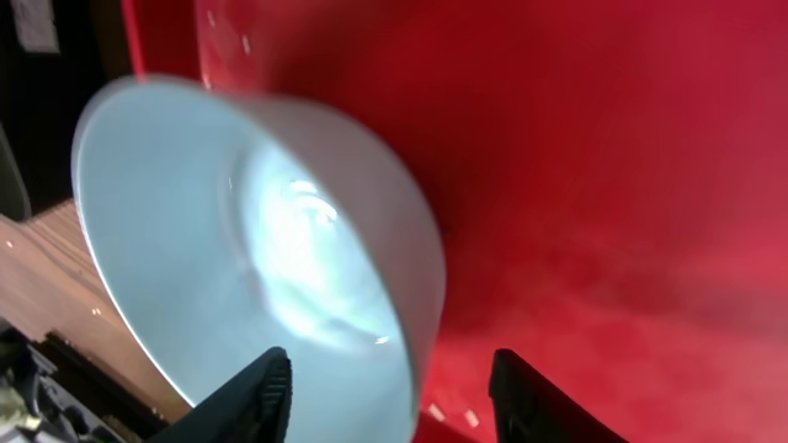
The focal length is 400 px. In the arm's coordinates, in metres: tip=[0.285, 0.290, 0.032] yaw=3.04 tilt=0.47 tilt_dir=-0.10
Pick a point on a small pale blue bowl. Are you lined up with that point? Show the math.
Small pale blue bowl: pixel (246, 234)
Where the gripper would land: (445, 286)
Gap right in the picture ≈ -0.080 m
Gap up in the picture ≈ 0.002 m
Picture right, in the arm's axes = (cos(yaw), sin(yaw)) = (cos(3.04), sin(3.04)) = (-0.995, 0.101)
Picture up, in the arm's axes = (-sin(yaw), cos(yaw)) = (-0.101, -0.995)
Move = gap right × picture right + gap up × picture up = -0.080 × (-0.995, 0.101) + 0.002 × (-0.101, -0.995) = (0.079, -0.010) m
New position = tip + move = (0.285, 0.290) + (0.079, -0.010) = (0.364, 0.280) m
Length of the move = √(0.079² + (-0.010)²) = 0.080 m
Lined up (within 0.02 m)? 0.080 ≥ 0.02, so no
